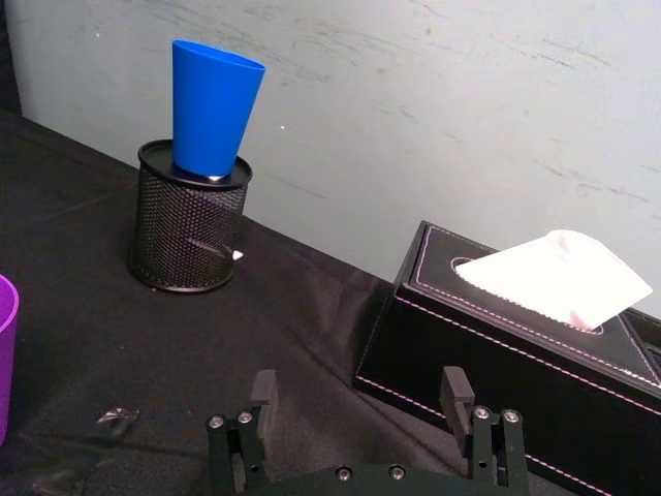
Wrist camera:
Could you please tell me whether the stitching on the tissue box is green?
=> The stitching on the tissue box is actually pink, not green.
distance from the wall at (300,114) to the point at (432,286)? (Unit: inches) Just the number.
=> 19.6
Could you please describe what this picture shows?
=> A robot gripper reaches over a dark cloth-covered surface with a blue cup on top of a black mesh holder, a black tissue box with a white tissue sticking out, and part of a purple object at the left edge, all in front of a scuffed grey wall.
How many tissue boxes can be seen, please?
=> One tissue box.
